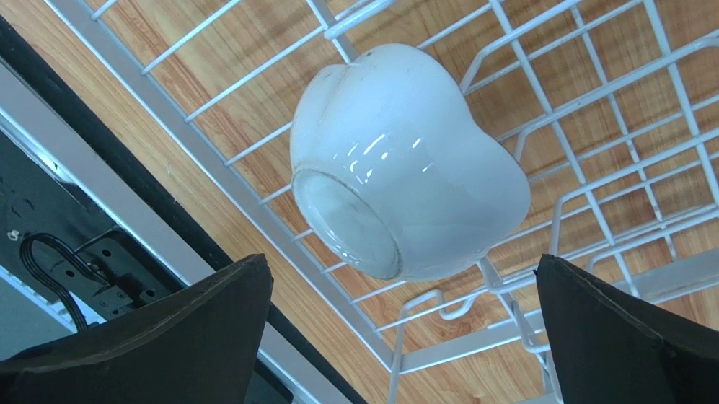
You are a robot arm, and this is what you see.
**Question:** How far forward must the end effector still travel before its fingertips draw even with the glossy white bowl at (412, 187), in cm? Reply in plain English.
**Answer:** The forward offset of the glossy white bowl at (412, 187) from the gripper's fingertips along the gripper's axis is 1.5 centimetres.

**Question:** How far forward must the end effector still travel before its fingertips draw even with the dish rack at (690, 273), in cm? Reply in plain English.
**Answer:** The forward offset of the dish rack at (690, 273) from the gripper's fingertips along the gripper's axis is 3.9 centimetres.

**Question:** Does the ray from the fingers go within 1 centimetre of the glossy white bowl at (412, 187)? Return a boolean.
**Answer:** False

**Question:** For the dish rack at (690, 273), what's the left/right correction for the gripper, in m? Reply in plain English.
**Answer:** The lateral shift required before the jaws line up with the dish rack at (690, 273) is 0.141 metres right.

